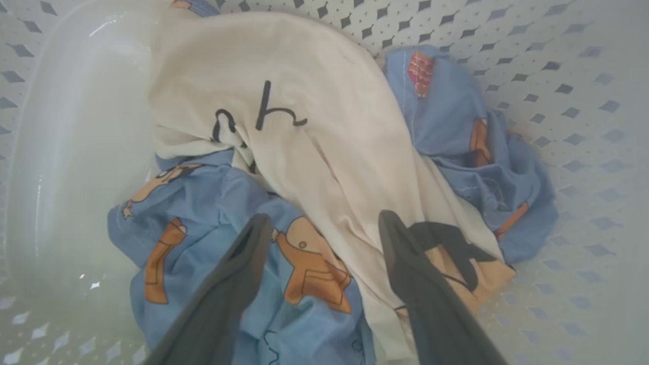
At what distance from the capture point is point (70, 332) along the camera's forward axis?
0.15 meters

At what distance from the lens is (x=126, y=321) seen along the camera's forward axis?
0.560 ft

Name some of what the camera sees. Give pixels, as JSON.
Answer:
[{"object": "basket", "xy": [533, 32]}, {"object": "clothes", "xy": [321, 116]}]

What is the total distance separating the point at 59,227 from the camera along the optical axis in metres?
0.15

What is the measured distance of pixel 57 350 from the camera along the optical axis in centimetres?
14.0

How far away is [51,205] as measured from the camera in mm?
149
